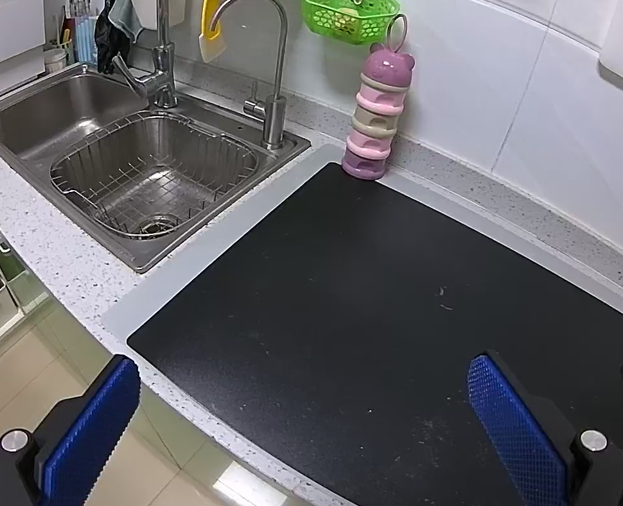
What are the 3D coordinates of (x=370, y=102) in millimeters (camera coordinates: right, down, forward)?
(89, -224, 555)

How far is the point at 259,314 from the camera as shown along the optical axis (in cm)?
43.1

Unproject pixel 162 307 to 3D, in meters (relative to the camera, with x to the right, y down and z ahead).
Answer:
(-0.166, 0.061, 0.415)

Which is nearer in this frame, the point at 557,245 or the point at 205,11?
the point at 205,11

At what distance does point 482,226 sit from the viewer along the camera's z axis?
607 mm

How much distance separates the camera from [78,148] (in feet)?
2.061

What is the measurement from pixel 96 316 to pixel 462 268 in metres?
0.479

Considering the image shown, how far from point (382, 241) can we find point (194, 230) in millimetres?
257

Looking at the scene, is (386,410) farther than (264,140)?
No

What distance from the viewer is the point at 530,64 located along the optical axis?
47.3 centimetres

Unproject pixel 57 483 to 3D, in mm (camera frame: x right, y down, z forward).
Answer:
(-51, 48, 58)

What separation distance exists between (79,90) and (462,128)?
946mm

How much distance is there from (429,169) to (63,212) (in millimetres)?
597

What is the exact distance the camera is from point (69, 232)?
46.9 centimetres

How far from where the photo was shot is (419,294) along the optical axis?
1.593ft

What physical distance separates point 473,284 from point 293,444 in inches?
12.93

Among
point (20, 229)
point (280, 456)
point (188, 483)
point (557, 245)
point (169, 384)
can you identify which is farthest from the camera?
point (188, 483)

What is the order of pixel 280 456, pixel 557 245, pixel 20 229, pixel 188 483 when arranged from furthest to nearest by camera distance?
pixel 188 483, pixel 557 245, pixel 20 229, pixel 280 456

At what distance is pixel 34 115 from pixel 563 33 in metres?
1.147

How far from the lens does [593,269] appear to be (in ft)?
1.881

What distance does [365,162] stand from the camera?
2.052 feet

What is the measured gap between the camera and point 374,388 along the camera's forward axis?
38.7cm

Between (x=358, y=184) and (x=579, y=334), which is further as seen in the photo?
(x=358, y=184)
